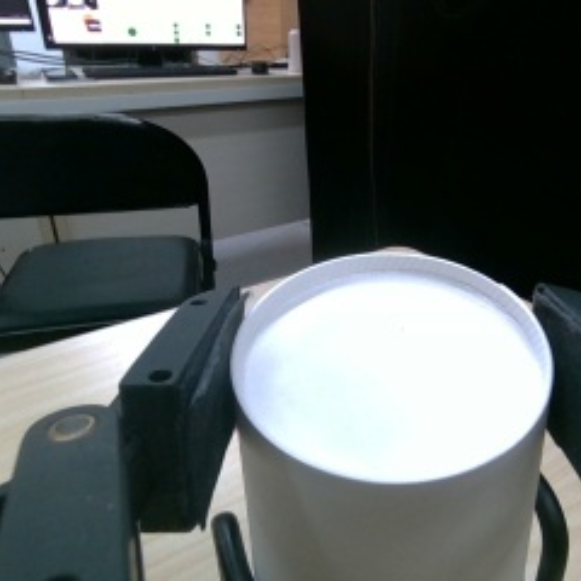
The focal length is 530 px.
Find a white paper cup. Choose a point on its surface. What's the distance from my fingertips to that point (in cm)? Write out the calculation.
Where the fingertips would meet: pixel (382, 325), depth ≈ 11.4 cm
White paper cup: pixel (390, 364), depth ≈ 8.8 cm
Forward = object depth − fingertip depth = 8.8 − 11.4 = -2.6 cm
Right of the fingertips ≈ -0.1 cm
Down from the fingertips ≈ 0.5 cm
Distance = √(forward² + right² + down²) = √((-2.6)² + (-0.1)² + 0.5²) = 2.6 cm
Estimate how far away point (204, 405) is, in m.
0.08
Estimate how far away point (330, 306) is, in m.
0.10
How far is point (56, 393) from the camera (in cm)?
37.8
